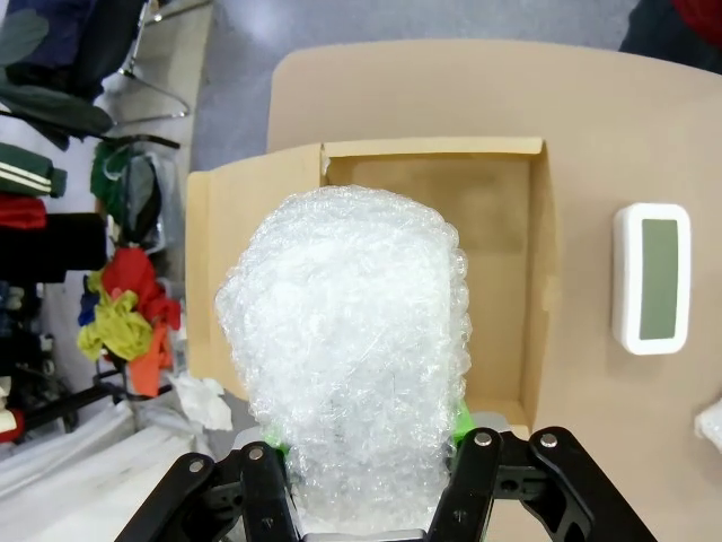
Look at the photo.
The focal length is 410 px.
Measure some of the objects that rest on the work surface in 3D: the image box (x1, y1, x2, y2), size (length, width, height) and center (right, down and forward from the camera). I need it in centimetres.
- white digital thermometer: [613, 203, 692, 355]; [13.6, 7.8, 4.7]; [27.2, 0.6, 32.3] cm

